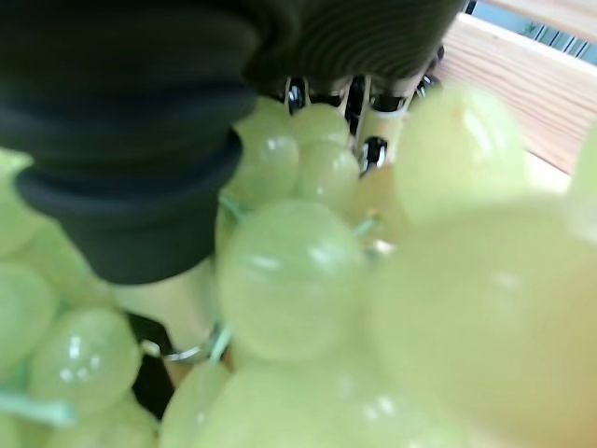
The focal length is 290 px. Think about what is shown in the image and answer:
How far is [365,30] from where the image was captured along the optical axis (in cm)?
7.6

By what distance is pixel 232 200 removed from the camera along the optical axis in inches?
3.56

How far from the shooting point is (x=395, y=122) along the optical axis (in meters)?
0.102

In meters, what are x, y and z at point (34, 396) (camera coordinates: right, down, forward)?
(-0.066, 0.041, 0.077)

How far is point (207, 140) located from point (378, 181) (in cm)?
4.7

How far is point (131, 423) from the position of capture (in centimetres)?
9.4

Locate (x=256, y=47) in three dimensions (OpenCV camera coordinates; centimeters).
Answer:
(-0.6, -4.0, 6.2)

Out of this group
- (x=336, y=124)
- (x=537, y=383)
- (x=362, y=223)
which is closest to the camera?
(x=537, y=383)

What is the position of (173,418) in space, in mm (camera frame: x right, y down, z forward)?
(-34, 55, 91)

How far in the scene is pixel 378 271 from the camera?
65 mm

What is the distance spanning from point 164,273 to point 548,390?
0.081 meters

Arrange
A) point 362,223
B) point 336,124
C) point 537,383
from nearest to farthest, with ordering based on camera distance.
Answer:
point 537,383 < point 362,223 < point 336,124

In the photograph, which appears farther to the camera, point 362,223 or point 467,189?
point 362,223

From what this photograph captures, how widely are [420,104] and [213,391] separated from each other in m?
0.097

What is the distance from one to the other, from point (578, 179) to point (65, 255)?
0.524 ft

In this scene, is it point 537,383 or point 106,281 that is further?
point 106,281

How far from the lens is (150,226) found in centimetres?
6.7

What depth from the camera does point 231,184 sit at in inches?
3.59

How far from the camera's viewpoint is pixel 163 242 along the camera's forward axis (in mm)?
72

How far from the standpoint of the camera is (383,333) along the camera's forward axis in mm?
63

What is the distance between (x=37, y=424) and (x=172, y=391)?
0.038 m

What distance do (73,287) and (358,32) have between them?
110mm
